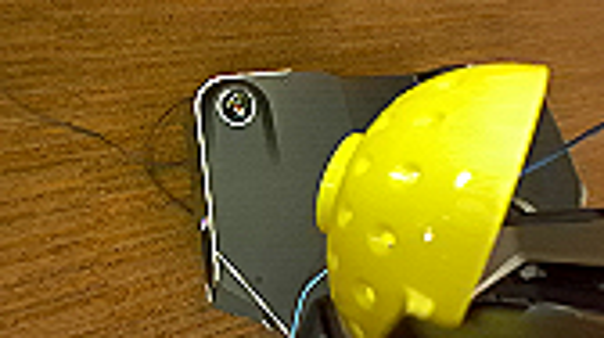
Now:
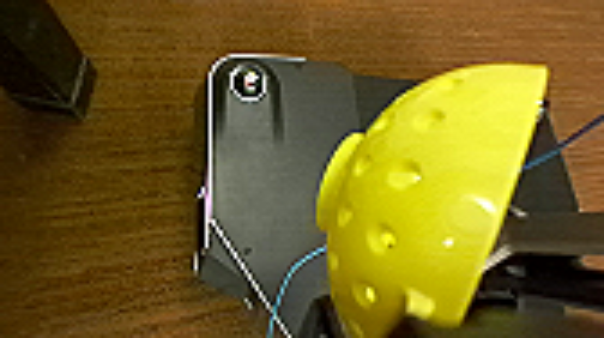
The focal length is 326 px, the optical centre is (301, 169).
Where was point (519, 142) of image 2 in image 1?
on the gripper
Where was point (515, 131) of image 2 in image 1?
on the gripper
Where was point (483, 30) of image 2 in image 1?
out of view
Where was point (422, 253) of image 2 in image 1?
on the gripper
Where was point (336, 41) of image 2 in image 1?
out of view
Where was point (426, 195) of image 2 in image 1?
on the gripper
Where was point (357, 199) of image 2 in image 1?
on the gripper
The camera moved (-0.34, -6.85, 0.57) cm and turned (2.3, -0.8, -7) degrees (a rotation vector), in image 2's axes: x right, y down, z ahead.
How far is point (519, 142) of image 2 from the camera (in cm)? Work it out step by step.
In image 1: it moves with the camera, so can't triangulate
Depth: about 7.5 cm
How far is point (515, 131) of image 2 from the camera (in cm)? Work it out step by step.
In image 1: it moves with the camera, so can't triangulate
Depth: about 7.6 cm
